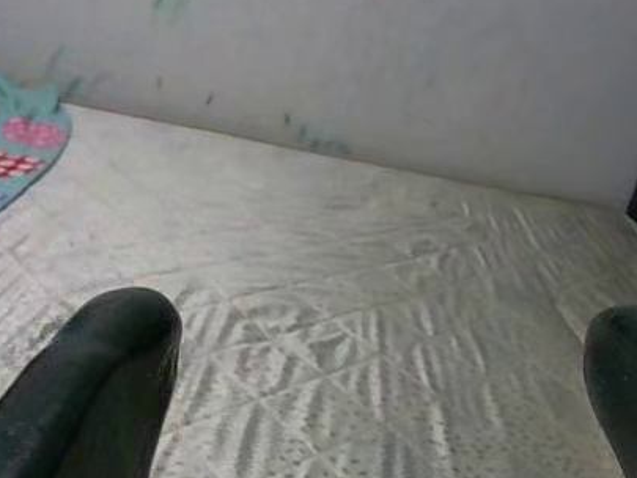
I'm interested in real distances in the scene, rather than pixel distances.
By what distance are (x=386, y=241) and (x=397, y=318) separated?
0.839ft

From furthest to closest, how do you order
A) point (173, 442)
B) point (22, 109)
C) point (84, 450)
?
point (22, 109)
point (173, 442)
point (84, 450)

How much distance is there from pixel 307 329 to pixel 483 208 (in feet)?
2.22

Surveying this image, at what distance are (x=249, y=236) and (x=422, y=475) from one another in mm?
533

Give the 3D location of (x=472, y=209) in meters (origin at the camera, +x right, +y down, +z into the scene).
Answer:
(0.324, -0.061, 1.340)

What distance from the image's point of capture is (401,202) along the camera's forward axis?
4.318 ft

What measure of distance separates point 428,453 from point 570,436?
7.64 inches

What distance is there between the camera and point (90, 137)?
4.318 ft

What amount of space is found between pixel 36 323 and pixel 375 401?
39.8 centimetres

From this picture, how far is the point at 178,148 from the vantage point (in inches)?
53.47

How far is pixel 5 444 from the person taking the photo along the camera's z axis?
62mm

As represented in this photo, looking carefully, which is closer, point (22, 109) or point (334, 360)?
point (334, 360)

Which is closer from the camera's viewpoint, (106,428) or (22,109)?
(106,428)

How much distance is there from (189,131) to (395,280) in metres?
0.71

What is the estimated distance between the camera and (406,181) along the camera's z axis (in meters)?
1.44

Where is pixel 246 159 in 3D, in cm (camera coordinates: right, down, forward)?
(-15.2, -16.7, 137.5)

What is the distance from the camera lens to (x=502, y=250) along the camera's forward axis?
1.18 meters

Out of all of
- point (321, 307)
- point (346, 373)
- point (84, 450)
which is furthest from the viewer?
point (321, 307)

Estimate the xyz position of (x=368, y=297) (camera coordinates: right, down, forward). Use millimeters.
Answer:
(74, 86, 927)

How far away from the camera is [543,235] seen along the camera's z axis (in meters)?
1.29

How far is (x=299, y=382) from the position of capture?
717 mm

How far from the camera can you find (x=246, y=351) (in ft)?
2.48
